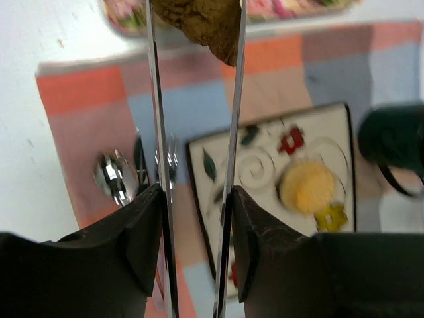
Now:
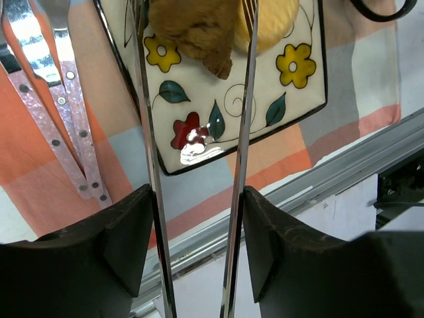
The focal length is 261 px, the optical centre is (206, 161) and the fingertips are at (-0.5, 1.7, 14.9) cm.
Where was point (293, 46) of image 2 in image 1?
[328, 203]
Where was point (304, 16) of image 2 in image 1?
[340, 184]
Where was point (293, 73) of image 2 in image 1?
[328, 223]
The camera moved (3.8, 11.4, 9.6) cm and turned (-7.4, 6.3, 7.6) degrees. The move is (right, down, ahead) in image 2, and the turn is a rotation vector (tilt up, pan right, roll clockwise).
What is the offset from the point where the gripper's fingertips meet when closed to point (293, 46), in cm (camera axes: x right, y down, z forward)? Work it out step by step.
In image 1: (328, 203)
Lens distortion: small
Without the rotation = (328, 203) rotated by (7.4, -6.3, -7.6) degrees = (296, 154)
Shift in y = 154 - 46 = 108 px
Pixels from centre = 154 - 161 = -7 px
Depth = (focal length * move down - pixels from centre * move ahead) / shift = (261 * 11.4 - (-7) * 9.6) / 108 = (2975.4 - (-67.2)) / 108 = 3042.6 / 108 = 28.2 cm
Right of the camera = (x - centre x) * depth / focal length = (293 - 206) * 28.2 / 261 = 9.4 cm
Down from the camera = (y - centre y) * depth / focal length = (46 - 161) * 28.2 / 261 = -12.4 cm
Offset = (right, down, depth) - fingertips = (9.4, -12.4, 28.2) - (-0.5, 1.7, 14.9) = (9.9, -14.1, 13.3) cm
Would the fingertips close on that exact spot? no
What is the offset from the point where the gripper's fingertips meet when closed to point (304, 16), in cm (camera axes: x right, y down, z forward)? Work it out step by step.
In image 1: (340, 184)
Lens distortion: small
Without the rotation = (340, 184) rotated by (7.4, -6.3, -7.6) degrees = (305, 135)
Shift in y = 135 - 16 = 119 px
Pixels from centre = 135 - 161 = -26 px
Depth = (focal length * move down - pixels from centre * move ahead) / shift = (261 * 11.4 - (-26) * 9.6) / 119 = (2975.4 - (-249.6)) / 119 = 3225 / 119 = 27.1 cm
Right of the camera ~ 10.3 cm
Down from the camera ~ -15.2 cm
Offset = (right, down, depth) - fingertips = (10.3, -15.2, 27.1) - (-0.5, 1.7, 14.9) = (10.8, -16.9, 12.2) cm
Would the fingertips close on that exact spot? no
